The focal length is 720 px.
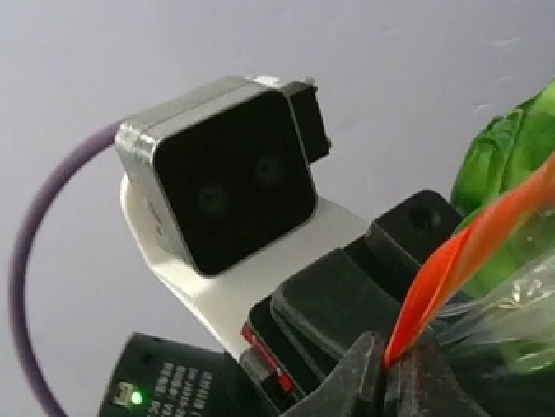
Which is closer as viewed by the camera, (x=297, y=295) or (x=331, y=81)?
(x=297, y=295)

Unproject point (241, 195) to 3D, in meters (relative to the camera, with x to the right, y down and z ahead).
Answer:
(-0.009, -0.003, 0.199)

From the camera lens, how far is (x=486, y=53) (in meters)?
0.621

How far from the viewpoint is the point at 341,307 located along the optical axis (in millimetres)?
168

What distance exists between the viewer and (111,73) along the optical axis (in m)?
0.660

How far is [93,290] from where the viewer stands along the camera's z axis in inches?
28.77

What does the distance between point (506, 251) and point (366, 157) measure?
0.499 meters

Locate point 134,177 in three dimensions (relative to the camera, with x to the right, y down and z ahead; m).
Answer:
(-0.036, -0.008, 0.199)

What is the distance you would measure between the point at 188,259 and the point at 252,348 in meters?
0.031

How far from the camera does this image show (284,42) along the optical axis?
0.637m

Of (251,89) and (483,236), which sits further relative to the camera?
(251,89)

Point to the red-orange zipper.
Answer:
(554, 182)

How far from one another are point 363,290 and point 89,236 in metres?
0.572

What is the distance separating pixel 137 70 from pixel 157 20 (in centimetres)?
4.5

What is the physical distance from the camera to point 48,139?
682 mm

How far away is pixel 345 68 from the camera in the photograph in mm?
637

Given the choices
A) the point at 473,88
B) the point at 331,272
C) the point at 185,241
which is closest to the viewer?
the point at 331,272

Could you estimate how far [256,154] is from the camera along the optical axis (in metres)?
0.198
